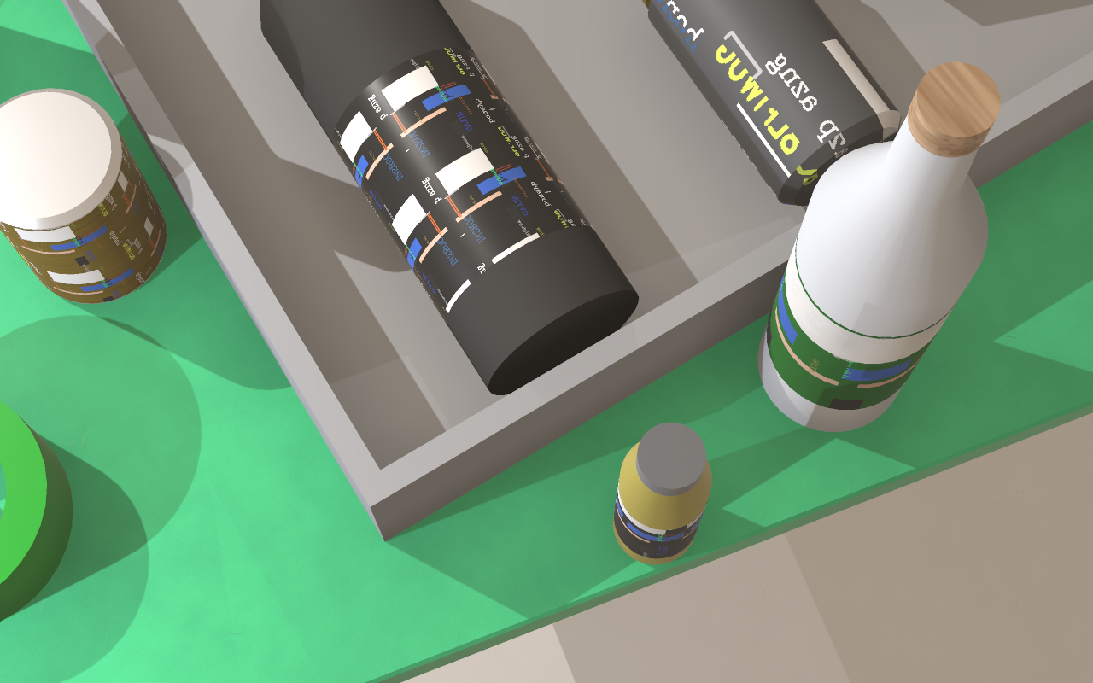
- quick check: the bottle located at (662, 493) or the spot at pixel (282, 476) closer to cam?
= bottle located at (662, 493)
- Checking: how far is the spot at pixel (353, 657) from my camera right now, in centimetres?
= 85
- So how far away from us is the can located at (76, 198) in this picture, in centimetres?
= 82
